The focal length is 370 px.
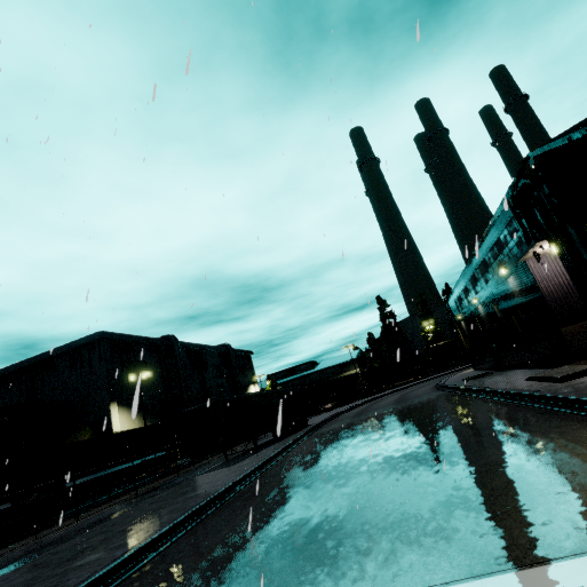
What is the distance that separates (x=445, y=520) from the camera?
18.2ft

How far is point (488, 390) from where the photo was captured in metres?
17.6

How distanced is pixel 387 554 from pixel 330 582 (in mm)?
872

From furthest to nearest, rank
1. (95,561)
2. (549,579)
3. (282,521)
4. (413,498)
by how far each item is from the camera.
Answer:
(95,561) → (282,521) → (413,498) → (549,579)

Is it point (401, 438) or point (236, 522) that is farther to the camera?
point (401, 438)

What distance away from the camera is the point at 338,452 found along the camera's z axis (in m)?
15.3

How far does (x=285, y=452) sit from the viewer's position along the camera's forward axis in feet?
67.8

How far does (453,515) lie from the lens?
18.5 ft

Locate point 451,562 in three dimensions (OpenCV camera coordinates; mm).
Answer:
(1902, 3231, 4374)

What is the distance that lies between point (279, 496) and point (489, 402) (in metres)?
10.1

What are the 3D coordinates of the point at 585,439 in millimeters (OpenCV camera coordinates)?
(5757, 2906, 6985)

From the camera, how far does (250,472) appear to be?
16.0 m

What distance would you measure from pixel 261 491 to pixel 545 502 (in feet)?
30.8

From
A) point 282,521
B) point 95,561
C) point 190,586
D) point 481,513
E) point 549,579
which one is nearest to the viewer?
point 549,579

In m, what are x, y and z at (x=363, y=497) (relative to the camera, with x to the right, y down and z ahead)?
(1.55, 4.48, 8.07)

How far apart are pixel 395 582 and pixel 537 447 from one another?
16.4 ft

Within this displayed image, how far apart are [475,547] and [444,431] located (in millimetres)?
8448

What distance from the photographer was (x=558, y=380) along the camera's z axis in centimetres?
1278

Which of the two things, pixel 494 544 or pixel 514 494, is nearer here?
pixel 494 544

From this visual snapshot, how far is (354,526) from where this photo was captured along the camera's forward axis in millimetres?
6537

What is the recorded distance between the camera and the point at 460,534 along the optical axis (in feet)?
16.3

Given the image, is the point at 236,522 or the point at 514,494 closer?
the point at 514,494

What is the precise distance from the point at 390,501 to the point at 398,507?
0.48 meters
